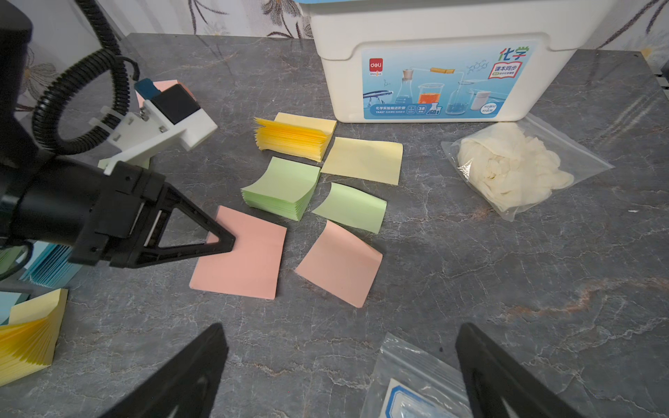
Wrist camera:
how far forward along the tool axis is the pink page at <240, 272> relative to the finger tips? 13.6 cm
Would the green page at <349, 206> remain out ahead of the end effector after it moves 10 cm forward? yes
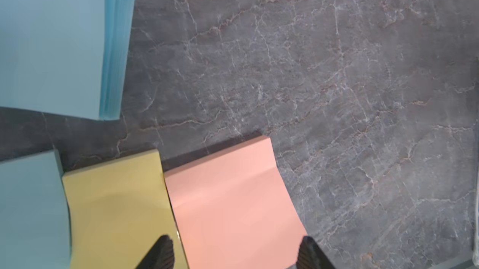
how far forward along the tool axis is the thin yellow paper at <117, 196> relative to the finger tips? 4.6 cm
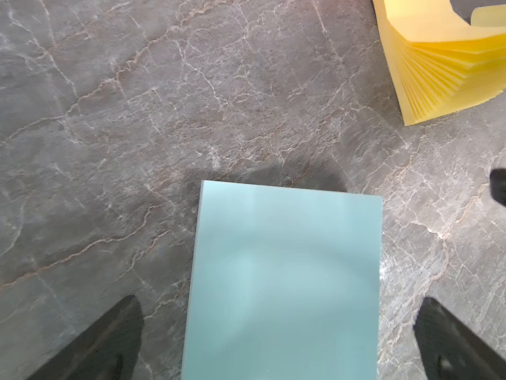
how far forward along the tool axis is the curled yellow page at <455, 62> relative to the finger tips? 7.7 cm
